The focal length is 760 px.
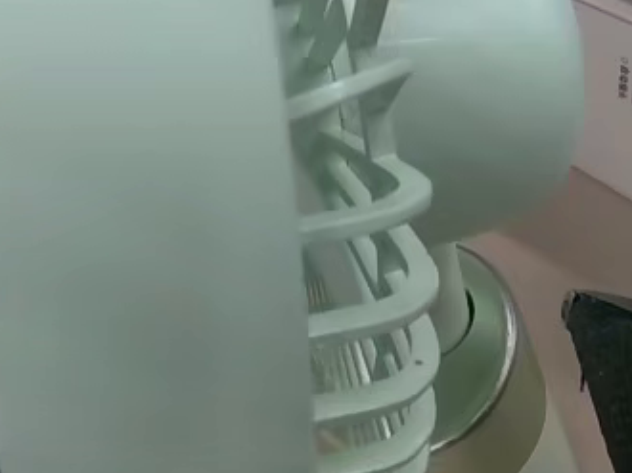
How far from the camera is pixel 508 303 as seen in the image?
162mm

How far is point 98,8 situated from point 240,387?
31 mm

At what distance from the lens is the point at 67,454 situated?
60mm

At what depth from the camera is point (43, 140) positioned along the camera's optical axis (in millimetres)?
55

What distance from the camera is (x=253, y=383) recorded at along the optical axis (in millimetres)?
60

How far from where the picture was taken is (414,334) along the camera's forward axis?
0.072m

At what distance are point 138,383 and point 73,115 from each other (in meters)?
0.021

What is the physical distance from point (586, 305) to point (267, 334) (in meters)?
0.059

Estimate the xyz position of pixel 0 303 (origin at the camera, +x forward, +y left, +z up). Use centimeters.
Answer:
(5.6, 2.4, -0.5)

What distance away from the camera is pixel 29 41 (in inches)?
2.18

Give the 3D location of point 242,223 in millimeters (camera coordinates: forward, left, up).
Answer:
(58, 6, 1)

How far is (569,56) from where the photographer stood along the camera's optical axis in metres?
0.104

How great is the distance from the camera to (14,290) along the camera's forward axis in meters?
0.056

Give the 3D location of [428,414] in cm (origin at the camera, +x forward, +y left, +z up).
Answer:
(7.3, -1.1, -1.7)

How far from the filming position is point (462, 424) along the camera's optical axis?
0.153 meters

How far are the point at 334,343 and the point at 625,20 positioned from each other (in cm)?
22.2
